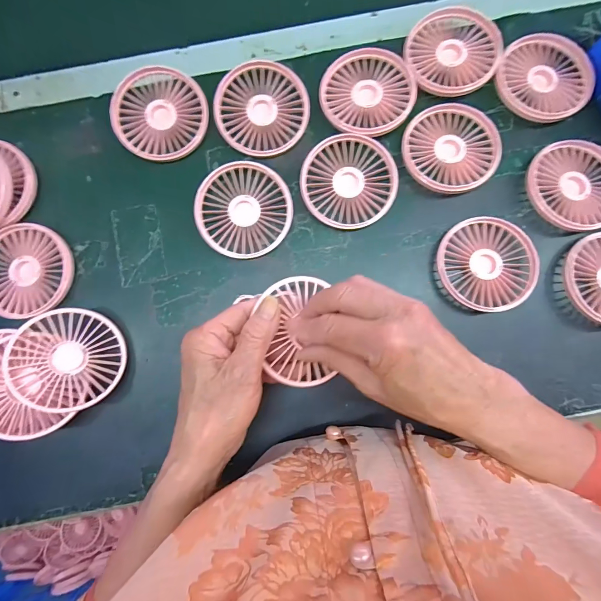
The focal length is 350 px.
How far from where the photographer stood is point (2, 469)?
0.330 m

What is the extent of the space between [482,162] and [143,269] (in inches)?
13.35

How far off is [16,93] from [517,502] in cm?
54.9

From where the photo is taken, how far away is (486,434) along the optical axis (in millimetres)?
223

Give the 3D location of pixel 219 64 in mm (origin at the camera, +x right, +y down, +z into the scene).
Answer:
(-81, -237, 355)

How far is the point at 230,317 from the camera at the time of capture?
274 mm

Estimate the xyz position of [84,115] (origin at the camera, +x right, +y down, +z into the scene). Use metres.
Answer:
(-0.216, -0.184, 0.354)

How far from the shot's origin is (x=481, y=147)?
1.117ft

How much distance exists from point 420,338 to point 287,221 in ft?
0.570

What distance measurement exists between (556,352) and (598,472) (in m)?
0.141

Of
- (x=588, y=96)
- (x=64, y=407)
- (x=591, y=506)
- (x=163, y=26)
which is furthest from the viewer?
(x=163, y=26)

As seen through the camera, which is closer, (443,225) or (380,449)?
(380,449)

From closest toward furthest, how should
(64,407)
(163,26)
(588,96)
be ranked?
1. (64,407)
2. (588,96)
3. (163,26)

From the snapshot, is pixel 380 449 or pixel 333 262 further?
pixel 333 262

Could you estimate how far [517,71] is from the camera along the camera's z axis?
0.345 meters

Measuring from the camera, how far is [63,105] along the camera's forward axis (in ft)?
1.162

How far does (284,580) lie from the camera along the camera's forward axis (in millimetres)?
173

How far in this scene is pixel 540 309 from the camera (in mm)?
341

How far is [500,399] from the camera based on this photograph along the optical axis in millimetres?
226

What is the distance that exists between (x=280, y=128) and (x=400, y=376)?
26.4cm

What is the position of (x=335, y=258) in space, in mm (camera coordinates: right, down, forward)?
(34, -41, 343)

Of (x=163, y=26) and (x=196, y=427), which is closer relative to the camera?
(x=196, y=427)

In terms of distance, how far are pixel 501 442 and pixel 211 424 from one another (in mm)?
186
